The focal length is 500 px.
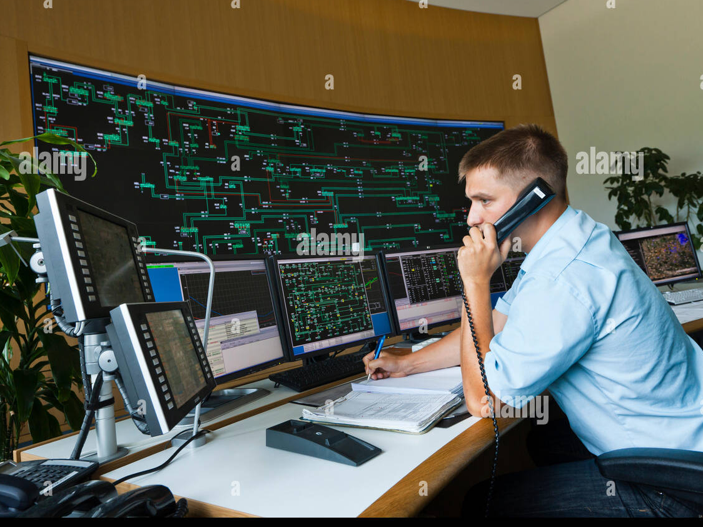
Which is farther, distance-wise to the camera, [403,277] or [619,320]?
[403,277]

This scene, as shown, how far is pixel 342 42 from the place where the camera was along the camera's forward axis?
12.8 feet

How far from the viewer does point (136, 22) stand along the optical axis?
2790mm

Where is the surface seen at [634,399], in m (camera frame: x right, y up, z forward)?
(0.58, -0.28, 1.06)

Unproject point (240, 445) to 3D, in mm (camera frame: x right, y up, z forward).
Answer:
(-241, -394, 1066)

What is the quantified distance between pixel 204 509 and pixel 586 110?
522 cm

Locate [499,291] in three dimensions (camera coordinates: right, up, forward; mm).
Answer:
(709, -137, 2439)

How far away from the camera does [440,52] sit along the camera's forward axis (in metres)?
4.44

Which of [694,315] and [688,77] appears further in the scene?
[688,77]

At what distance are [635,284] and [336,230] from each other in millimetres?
2573

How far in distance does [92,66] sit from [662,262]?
334cm

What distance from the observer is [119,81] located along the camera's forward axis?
2.61 m

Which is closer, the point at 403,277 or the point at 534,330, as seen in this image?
the point at 534,330

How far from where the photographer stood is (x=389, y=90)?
161 inches

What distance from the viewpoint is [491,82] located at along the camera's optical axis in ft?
15.4

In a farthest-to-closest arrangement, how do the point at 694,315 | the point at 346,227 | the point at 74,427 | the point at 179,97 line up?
the point at 346,227 → the point at 179,97 → the point at 694,315 → the point at 74,427

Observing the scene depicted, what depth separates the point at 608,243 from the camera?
3.67 ft

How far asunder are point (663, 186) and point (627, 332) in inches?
145

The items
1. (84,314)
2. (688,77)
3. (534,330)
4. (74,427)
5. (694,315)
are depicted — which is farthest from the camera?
(688,77)

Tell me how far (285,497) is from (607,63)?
523 cm

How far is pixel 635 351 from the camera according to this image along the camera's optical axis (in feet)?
3.43

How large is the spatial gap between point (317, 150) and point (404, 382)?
2374 millimetres

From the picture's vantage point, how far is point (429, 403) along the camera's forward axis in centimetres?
119
